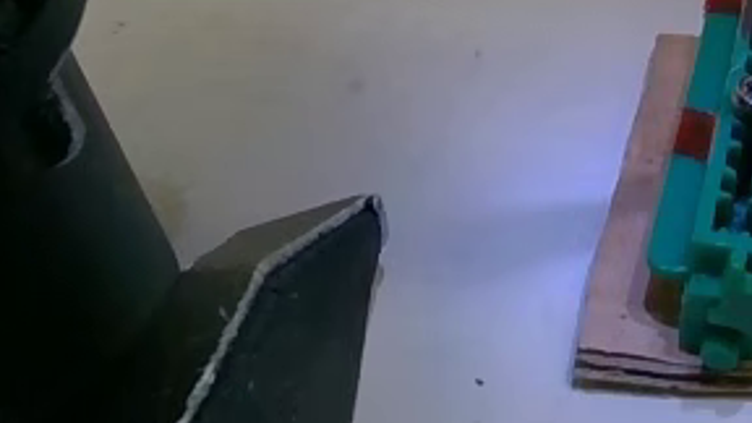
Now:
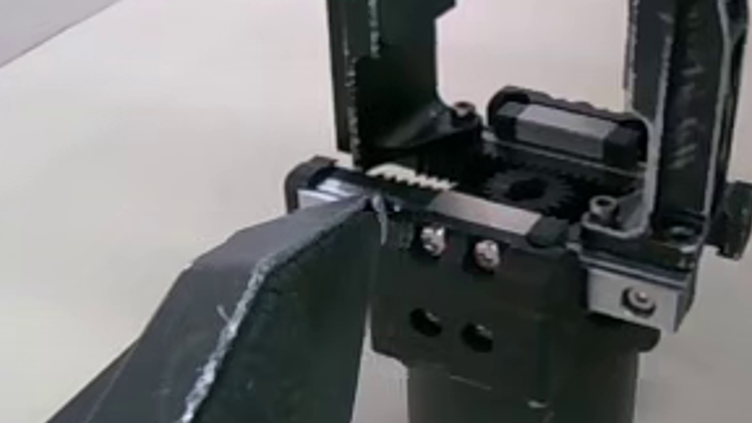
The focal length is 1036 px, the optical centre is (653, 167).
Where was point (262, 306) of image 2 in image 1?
on the gripper
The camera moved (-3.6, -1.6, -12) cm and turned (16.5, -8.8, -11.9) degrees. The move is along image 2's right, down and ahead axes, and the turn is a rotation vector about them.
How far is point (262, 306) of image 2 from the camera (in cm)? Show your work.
In image 1: it moves with the camera, so can't triangulate
Depth ≈ 7.2 cm
